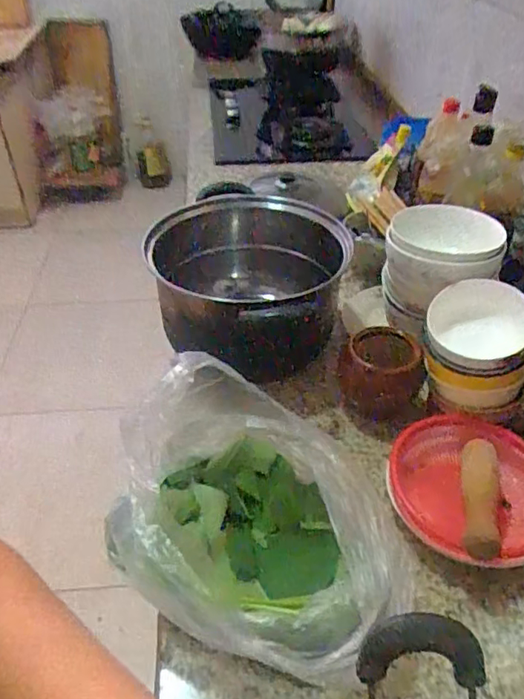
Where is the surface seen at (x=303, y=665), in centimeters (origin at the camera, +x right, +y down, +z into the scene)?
(3.4, 25.3, 43.9)

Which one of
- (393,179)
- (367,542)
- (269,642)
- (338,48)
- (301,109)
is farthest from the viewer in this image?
(301,109)

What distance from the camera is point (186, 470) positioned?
24.83 inches

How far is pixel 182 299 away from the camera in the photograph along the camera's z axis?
73.1cm

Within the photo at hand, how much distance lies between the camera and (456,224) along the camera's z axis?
717mm

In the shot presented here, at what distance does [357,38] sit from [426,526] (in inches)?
53.37

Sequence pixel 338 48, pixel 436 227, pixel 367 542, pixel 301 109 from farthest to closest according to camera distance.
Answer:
pixel 301 109, pixel 338 48, pixel 436 227, pixel 367 542

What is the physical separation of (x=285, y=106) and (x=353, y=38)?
1.540 ft

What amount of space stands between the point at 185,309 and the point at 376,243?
14.63 inches

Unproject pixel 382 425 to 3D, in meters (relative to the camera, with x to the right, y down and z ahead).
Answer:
(0.158, 0.099, 0.719)

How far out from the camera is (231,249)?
92.8cm

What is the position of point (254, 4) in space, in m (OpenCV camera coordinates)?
(-0.025, -1.228, 1.958)

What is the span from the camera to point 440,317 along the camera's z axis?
0.66 m

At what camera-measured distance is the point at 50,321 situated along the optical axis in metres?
0.65

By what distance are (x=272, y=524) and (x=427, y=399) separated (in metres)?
0.26

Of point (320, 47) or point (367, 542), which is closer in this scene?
point (367, 542)

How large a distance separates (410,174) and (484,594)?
0.82m

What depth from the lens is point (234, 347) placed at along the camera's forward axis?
78.3cm

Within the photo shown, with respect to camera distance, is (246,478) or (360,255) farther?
(360,255)

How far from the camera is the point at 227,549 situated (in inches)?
22.36

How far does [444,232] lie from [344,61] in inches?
42.33

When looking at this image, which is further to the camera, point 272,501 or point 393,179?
point 393,179

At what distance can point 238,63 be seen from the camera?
194.1 centimetres
